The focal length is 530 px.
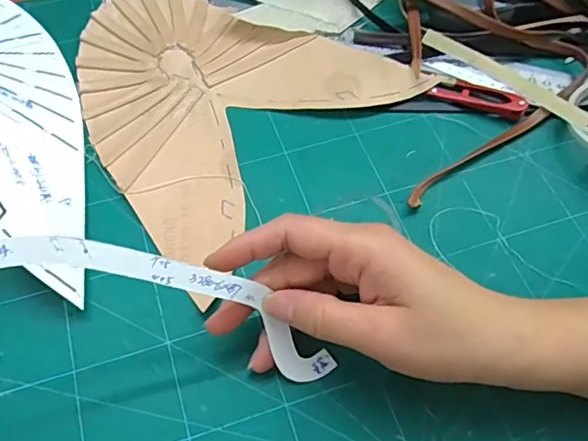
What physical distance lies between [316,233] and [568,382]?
0.429 feet

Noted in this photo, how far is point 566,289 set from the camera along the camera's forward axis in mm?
309

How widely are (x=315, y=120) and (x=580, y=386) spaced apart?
0.217 m

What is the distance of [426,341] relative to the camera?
0.230 metres

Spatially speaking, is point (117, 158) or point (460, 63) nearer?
point (117, 158)

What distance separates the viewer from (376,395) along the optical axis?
278mm

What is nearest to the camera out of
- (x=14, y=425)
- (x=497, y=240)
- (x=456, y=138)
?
(x=14, y=425)

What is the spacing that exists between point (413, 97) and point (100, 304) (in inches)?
9.58

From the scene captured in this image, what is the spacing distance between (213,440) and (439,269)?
13.8 centimetres

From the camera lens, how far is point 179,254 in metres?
0.309

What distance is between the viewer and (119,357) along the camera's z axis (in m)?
0.282

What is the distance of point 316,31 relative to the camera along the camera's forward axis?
400mm

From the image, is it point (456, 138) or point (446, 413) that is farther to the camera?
point (456, 138)

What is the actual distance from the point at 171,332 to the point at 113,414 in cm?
4.9

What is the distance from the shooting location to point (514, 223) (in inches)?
12.89

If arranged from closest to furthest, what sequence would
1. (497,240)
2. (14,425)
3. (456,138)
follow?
(14,425), (497,240), (456,138)

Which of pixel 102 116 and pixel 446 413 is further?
pixel 102 116

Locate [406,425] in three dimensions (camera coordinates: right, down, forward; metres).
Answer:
(0.056, 0.102, 0.271)

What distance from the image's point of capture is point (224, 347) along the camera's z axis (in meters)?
0.286

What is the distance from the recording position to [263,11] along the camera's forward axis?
0.406m

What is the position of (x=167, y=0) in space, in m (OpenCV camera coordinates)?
(-0.097, -0.168, 0.398)

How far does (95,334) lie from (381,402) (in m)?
0.157

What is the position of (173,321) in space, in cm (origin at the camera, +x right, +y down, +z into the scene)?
(-6.6, 5.5, 29.2)
